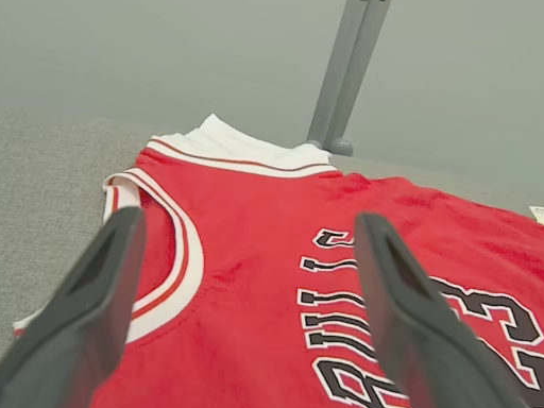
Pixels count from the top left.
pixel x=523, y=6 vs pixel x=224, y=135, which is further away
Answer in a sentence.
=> Pixel x=523, y=6 is further away.
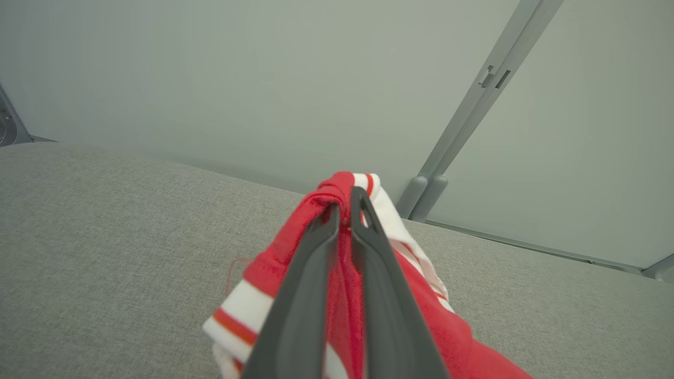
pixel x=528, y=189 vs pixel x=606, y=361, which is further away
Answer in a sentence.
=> Pixel x=528, y=189 is further away.
